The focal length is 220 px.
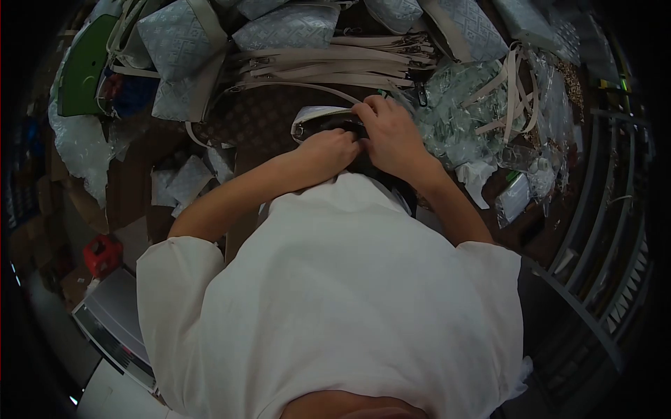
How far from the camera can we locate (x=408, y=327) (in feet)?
0.45

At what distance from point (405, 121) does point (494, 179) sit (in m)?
0.43

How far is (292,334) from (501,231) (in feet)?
2.34

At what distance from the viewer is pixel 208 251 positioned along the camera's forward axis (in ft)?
0.71

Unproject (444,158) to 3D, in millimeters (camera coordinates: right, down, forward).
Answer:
(273, -129, 477)

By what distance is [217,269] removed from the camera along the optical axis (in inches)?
7.83

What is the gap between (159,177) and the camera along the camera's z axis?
0.76 meters

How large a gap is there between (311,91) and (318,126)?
17.7 cm

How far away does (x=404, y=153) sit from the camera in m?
0.25

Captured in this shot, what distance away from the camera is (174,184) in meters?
0.77

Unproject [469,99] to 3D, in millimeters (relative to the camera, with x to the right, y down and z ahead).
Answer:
(323, -266, 389)

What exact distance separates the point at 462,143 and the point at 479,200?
0.611ft

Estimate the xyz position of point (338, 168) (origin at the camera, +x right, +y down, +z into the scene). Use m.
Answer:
(0.005, -0.054, 0.275)

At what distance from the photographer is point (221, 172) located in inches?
35.11

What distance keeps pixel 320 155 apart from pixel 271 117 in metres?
0.27

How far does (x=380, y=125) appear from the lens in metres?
0.25

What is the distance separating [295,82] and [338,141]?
26.2cm

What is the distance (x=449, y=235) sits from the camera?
272mm
